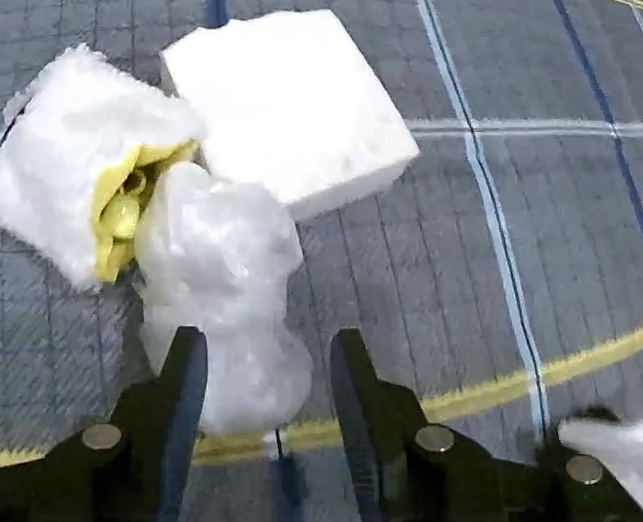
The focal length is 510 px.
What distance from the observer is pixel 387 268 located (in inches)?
7.16

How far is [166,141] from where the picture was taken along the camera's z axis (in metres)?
0.124

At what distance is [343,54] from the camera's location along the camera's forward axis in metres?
0.170

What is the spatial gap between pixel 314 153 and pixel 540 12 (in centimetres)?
19.4

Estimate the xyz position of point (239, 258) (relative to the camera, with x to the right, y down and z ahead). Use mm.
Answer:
(-20, -1, 123)

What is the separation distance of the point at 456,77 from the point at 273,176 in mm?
118

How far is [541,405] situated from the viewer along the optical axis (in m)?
0.184

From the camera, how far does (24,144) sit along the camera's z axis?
121 mm

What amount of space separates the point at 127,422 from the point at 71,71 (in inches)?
3.98

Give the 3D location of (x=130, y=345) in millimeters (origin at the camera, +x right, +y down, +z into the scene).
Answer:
(-60, 28, 150)

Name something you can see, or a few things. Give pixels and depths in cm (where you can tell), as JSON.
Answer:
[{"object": "knotted clear plastic bag", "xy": [218, 264]}, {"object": "foam block", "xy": [288, 116], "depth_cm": 15.6}, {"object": "blue checked cloth", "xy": [563, 149], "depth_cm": 22.4}]

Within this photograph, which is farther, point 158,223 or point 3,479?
point 158,223

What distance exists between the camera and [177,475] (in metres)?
0.083

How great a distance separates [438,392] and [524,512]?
0.338 feet

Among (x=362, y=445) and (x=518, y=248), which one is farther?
(x=518, y=248)

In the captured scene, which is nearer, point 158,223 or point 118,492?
point 118,492

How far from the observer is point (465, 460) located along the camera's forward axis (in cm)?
7.7

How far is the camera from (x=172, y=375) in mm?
99
